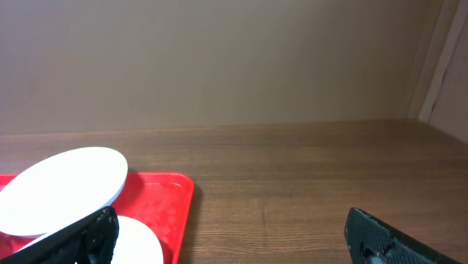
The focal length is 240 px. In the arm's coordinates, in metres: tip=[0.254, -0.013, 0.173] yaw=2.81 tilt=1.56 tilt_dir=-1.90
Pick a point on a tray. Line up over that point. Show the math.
Tray: pixel (164, 194)
Where the gripper would land: below the image
Error right in the image ≈ -0.113 m
Error up in the image ≈ 0.228 m
Image right, in the arm's axes = (cos(yaw), sin(yaw)) = (cos(2.81), sin(2.81)) = (-0.946, 0.326)
Image up, in the arm's axes = (-sin(yaw), cos(yaw)) = (-0.326, -0.946)
Move = error right × image right + error up × image up = -0.113 × (-0.946, 0.326) + 0.228 × (-0.326, -0.946) = (0.033, -0.253) m
Target = tip + move = (0.254, -0.013) + (0.033, -0.253) = (0.287, -0.266) m
Distance to move = √(0.033² + (-0.253)²) = 0.255 m
Lined up before moving (within 0.02 m)? 0.255 ≥ 0.02, so no
